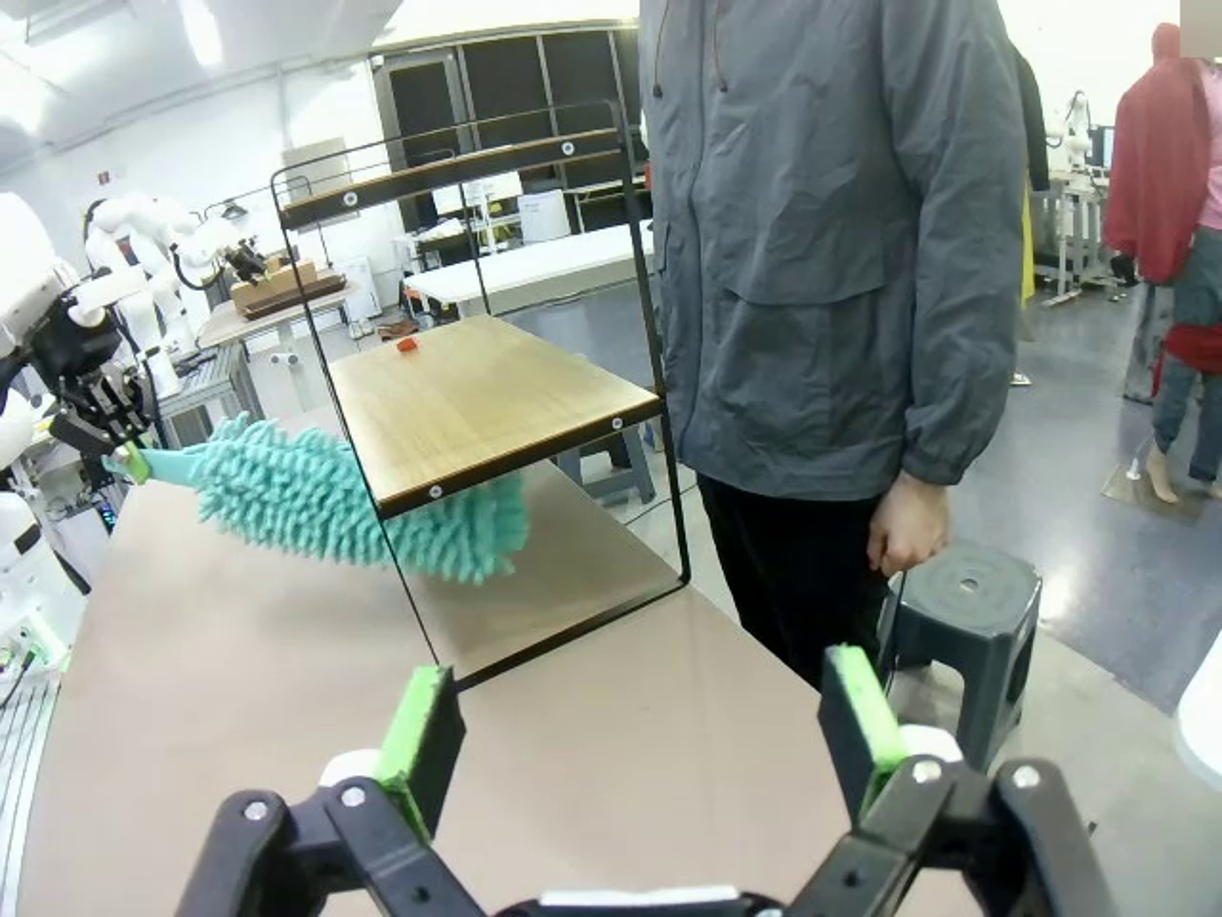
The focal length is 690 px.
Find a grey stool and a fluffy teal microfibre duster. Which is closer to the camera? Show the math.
Grey stool: at (965, 610), depth ≈ 103.1 cm
Fluffy teal microfibre duster: at (281, 491), depth ≈ 49.5 cm
Compare the depths: 49.5 < 103.1
Closer to the camera: fluffy teal microfibre duster
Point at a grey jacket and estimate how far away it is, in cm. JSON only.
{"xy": [837, 157], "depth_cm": 48.8}
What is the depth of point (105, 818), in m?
0.373
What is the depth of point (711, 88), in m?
0.551
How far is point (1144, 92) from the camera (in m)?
1.204
